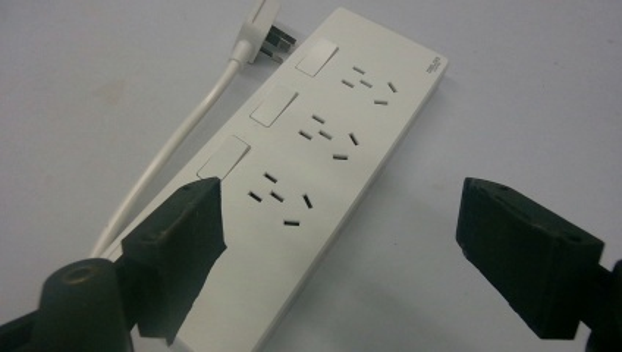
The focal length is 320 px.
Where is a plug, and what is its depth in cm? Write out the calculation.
Position in the image: (261, 38)
Endpoints: (244, 25), (290, 48)
Size in pixels = √((290 - 244)² + (48 - 25)²) = 51 px
Real size ≈ 3.4 cm
Distance from the camera = focal length · real size / size in pixels = 320 · 3.4 / 51 = 21.3 cm
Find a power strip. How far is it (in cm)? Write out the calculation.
Position in the image: (297, 153)
Endpoints: (226, 124), (340, 227)
Size in pixels = √((340 - 226)² + (227 - 124)²) = 154 px
Real size ≈ 8.4 cm
Distance from the camera = focal length · real size / size in pixels = 320 · 8.4 / 154 = 17.5 cm
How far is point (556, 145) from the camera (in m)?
0.202
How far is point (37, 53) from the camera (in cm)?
23.4
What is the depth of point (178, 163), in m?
0.197
